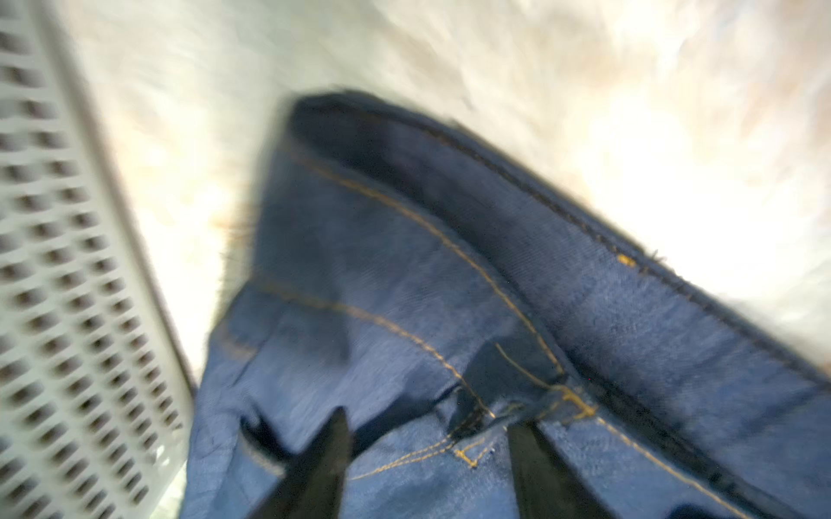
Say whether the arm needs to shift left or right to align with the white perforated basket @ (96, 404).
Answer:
left
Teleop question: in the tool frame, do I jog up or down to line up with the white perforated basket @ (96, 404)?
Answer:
down
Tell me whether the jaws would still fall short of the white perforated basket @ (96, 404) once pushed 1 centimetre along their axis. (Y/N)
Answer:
Y
